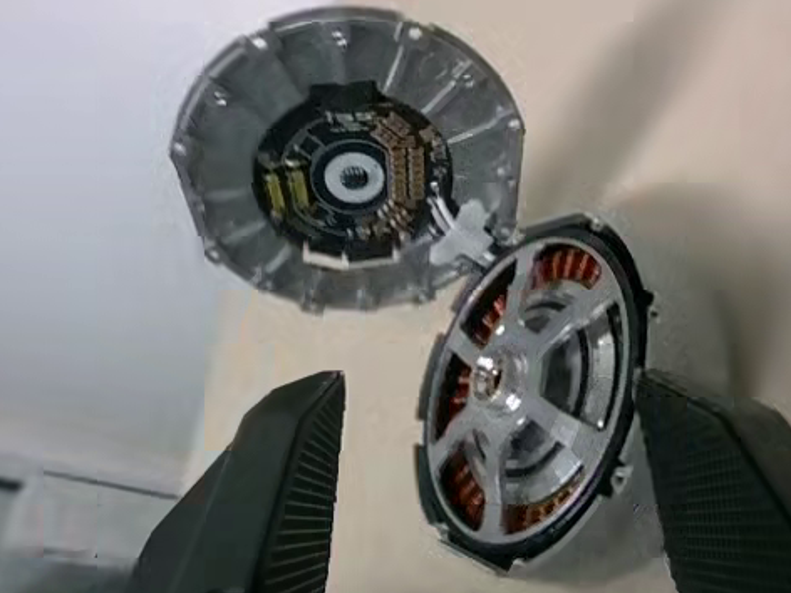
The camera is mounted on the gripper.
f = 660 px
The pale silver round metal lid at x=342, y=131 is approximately 8.7 centimetres in width.
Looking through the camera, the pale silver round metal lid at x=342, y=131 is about 16.9 centimetres away.
